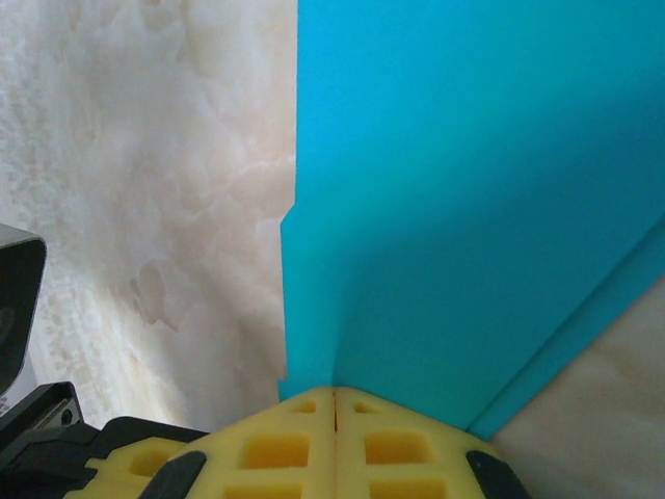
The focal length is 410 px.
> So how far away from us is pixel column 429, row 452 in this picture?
66 mm
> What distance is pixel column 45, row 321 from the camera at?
400 mm
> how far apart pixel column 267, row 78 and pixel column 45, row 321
425 mm
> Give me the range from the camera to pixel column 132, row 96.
142 mm
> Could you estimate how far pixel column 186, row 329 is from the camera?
151 mm
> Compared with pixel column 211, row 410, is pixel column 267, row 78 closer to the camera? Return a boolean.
true
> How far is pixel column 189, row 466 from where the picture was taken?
60 mm
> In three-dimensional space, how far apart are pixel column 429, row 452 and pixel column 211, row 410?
107 mm
